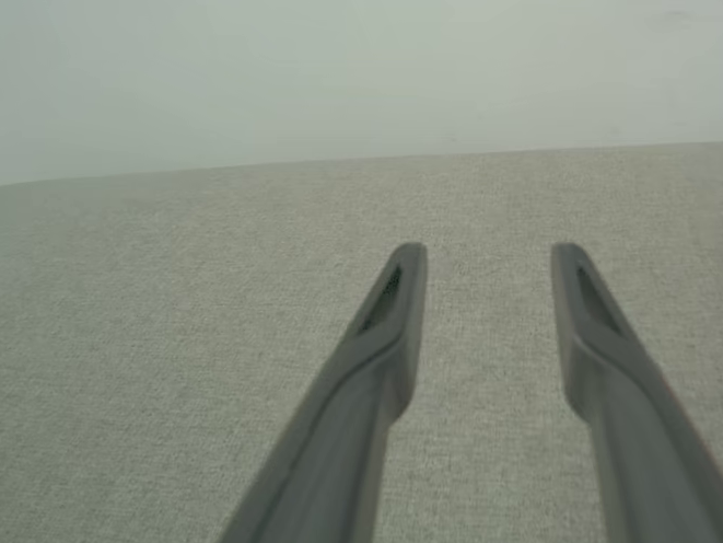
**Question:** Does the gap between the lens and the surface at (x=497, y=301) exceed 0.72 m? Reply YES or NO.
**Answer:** NO

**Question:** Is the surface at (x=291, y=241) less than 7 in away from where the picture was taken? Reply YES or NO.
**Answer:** NO

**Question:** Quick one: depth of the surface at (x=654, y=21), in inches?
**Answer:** Looks like 20.6 in.

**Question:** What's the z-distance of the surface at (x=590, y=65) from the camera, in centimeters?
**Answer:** Close to 57.2 cm.

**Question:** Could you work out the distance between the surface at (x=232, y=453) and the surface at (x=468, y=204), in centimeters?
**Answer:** Around 22.7 cm, point to point.

